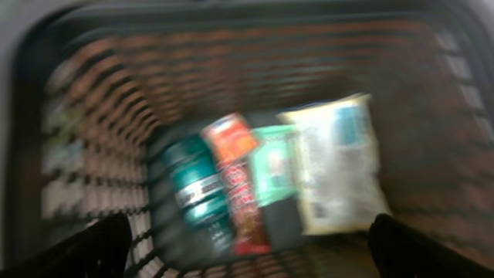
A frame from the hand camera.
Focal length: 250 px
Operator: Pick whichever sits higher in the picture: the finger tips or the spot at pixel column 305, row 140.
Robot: The spot at pixel column 305, row 140
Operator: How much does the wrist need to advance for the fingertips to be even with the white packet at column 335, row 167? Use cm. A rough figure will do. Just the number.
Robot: 27
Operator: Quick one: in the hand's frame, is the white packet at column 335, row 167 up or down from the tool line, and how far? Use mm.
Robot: 145 down
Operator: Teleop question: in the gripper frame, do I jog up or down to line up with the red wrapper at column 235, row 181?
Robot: down
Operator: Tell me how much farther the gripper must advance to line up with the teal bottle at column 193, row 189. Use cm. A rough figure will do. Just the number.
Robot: 23
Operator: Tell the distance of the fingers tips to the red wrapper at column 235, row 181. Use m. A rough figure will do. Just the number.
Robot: 0.31
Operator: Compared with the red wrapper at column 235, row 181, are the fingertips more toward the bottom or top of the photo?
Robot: Bottom
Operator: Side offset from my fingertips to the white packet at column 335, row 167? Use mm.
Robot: 139 to the right
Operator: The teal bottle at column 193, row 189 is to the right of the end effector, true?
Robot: No
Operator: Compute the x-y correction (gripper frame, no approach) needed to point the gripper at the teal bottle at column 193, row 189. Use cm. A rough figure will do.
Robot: 8 to the left, 16 down
